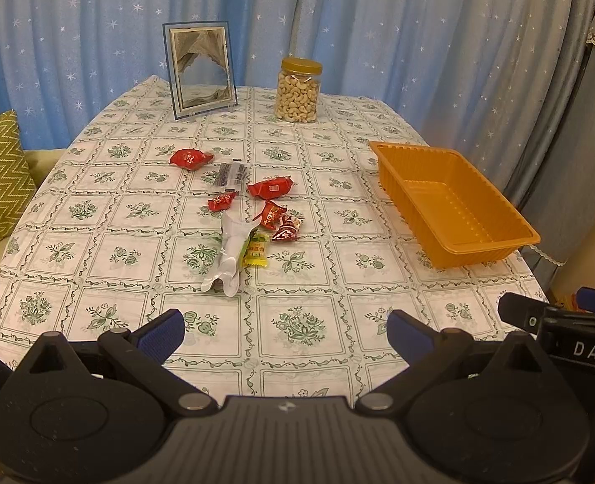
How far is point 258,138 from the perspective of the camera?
0.582 meters

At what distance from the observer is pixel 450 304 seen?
348 mm

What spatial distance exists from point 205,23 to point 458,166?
61.4cm

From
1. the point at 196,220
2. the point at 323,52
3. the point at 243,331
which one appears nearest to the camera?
the point at 243,331

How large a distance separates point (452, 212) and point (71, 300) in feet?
1.908

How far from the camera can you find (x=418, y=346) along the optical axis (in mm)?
103

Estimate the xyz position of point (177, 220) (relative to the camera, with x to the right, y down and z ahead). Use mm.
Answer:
(-157, -28, 389)

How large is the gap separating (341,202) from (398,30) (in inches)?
27.90

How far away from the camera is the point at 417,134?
73.6 cm

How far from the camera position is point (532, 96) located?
93.7 cm

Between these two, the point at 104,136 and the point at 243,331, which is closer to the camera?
the point at 243,331

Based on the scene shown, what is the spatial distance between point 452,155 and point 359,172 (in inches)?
7.83

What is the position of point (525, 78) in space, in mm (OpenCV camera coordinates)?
(983, -687, 921)

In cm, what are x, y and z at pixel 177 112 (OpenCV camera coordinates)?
(-25.1, -27.3, 58.0)

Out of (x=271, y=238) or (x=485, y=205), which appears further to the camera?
(x=485, y=205)

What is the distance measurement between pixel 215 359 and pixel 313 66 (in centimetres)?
60.1

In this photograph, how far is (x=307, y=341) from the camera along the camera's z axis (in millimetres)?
294

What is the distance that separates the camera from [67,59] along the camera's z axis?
664 mm

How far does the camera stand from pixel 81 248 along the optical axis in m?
0.325

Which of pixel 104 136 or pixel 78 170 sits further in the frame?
pixel 104 136

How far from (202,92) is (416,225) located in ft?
1.712

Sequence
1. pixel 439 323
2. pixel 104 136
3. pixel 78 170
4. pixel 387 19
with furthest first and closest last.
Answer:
pixel 387 19 > pixel 104 136 > pixel 78 170 > pixel 439 323

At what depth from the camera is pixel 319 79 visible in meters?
0.631
